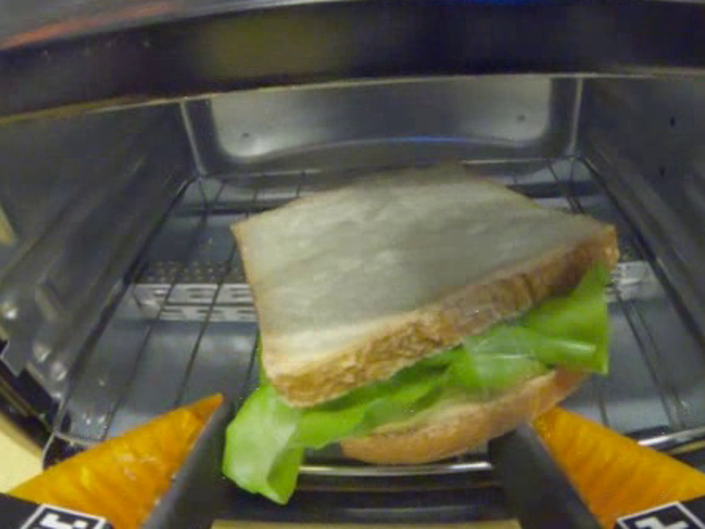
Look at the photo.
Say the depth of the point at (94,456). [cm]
10.7 centimeters or so.
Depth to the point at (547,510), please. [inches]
Close to 3.9 inches.
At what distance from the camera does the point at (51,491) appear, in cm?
The camera is 8.9 centimeters from the point at (51,491).
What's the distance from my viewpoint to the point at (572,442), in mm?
I'd estimate 117 millimeters.
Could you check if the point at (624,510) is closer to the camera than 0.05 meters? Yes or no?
no
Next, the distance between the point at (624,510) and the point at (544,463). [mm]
approx 26 millimeters
